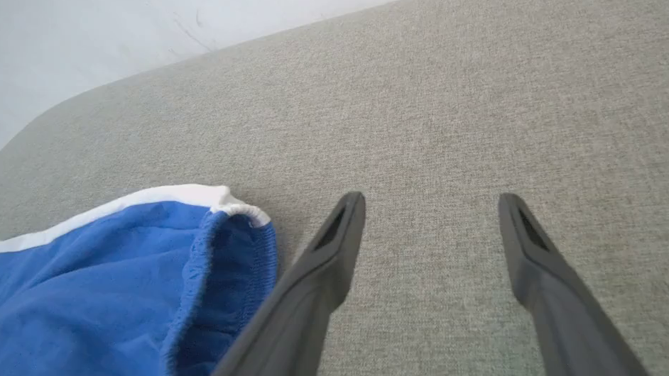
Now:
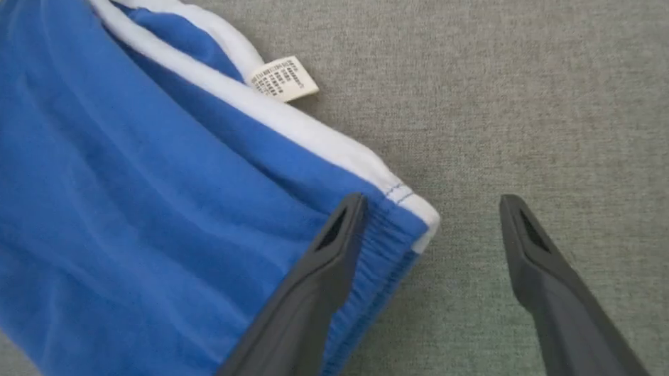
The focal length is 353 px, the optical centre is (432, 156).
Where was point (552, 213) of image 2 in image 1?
[638, 247]
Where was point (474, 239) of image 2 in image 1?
hidden
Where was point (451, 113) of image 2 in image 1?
[528, 170]
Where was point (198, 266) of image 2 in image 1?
hidden
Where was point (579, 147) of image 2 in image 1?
[651, 188]
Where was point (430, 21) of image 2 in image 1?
[501, 105]
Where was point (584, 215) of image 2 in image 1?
out of view
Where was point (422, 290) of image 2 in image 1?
[522, 326]
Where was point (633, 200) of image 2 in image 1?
out of view
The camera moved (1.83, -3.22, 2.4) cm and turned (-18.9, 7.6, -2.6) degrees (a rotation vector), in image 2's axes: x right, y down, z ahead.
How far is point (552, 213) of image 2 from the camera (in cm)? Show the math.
In image 1: (638, 247)
Lens distortion: small
With the camera's turn undone = (638, 247) rotated by (18.9, -7.6, 2.6) degrees = (573, 134)
Shift in y = 134 − 213 = -79 px
Pixels from centre = 134 − 156 = -22 px
Depth = (focal length × move down − pixels from centre × move ahead) / shift = (353 × (-3.22) − (-22) × 2.4) / (-79) = (-1136.66 − (-52.8)) / (-79) = -1083.86 / (-79) = 13.7 cm
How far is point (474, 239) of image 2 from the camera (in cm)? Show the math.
In image 1: hidden, so can't triangulate
Estimated depth ≈ 13.9 cm
